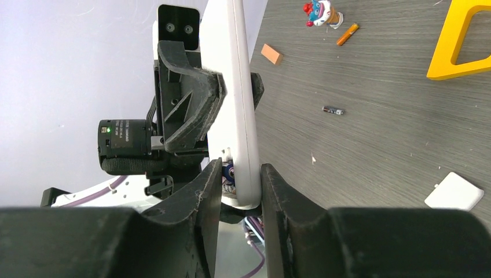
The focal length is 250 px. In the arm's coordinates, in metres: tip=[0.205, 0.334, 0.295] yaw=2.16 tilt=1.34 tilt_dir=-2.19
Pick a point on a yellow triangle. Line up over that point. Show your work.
Yellow triangle: at (444, 69)
Going straight down, the gripper lands at: (439, 187)
Offset right in the image ≈ 0.034 m
Offset up in the image ≈ 0.136 m
Image right, in the arm's axes = (cos(yaw), sin(yaw)) = (cos(2.16), sin(2.16)) = (-0.556, 0.831)
Image up, in the arm's axes = (-sin(yaw), cos(yaw)) = (-0.831, -0.556)
Move = offset right × image right + offset up × image up = 0.034 × (-0.556, 0.831) + 0.136 × (-0.831, -0.556) = (-0.132, -0.047) m
New position = tip + move = (0.205, 0.334) + (-0.132, -0.047) = (0.073, 0.287) m
Length of the move = √((-0.132)² + (-0.047)²) = 0.140 m
Lined up before the move (within 0.02 m)? 0.140 ≥ 0.02, so no
